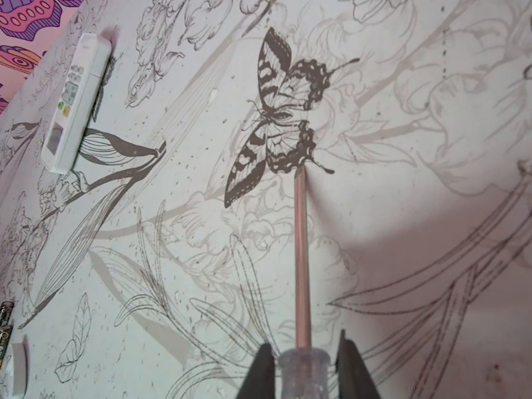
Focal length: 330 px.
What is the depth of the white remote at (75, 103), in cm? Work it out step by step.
Actual size ≈ 12.8 cm
Edge pixels: (52, 172), (98, 35)
Apparent size = √((98 - 52)² + (172 - 35)²) = 145 px
Depth = focal length · actual size / apparent size = 330 · 12.8 / 145 = 29.1 cm
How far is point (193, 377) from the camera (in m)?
0.158
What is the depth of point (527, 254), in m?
0.088
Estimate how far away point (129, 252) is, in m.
0.220
